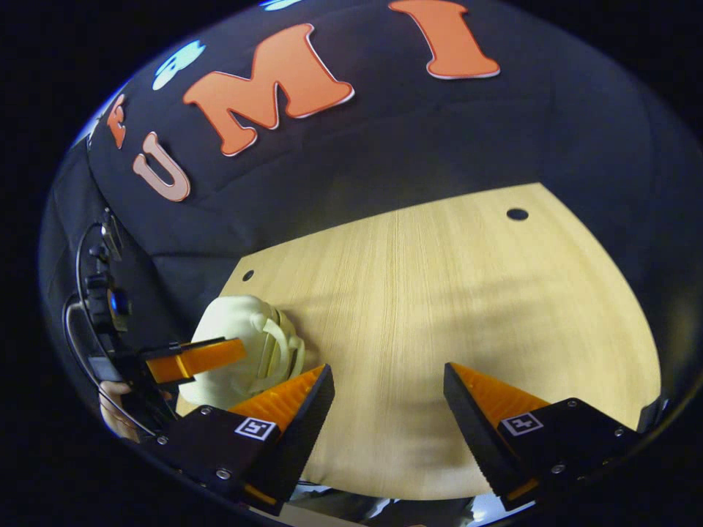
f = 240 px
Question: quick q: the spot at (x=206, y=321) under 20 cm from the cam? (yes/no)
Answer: no

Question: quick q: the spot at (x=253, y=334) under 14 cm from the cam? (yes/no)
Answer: no

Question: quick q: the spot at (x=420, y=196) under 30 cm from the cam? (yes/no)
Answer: no

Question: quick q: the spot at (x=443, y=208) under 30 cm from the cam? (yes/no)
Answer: no

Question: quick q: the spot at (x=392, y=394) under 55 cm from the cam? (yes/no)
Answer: yes

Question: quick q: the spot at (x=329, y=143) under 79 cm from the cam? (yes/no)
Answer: yes

